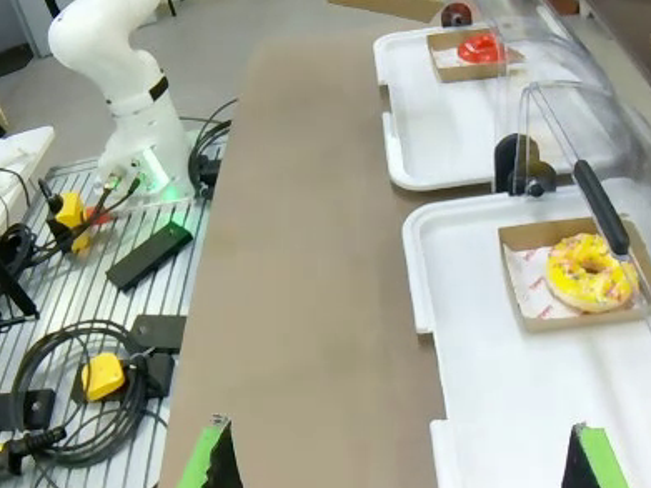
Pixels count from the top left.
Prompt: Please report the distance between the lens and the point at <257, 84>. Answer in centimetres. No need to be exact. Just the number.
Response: 105

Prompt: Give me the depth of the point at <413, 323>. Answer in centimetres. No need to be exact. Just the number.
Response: 60

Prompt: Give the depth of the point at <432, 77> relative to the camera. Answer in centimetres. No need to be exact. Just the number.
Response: 94

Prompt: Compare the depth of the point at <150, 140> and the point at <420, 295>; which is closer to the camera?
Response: point at <420, 295>

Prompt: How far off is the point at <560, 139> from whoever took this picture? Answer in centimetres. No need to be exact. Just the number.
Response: 47

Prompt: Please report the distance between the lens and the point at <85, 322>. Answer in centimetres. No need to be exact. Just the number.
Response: 85

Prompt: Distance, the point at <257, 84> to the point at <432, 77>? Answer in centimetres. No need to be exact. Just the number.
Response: 31

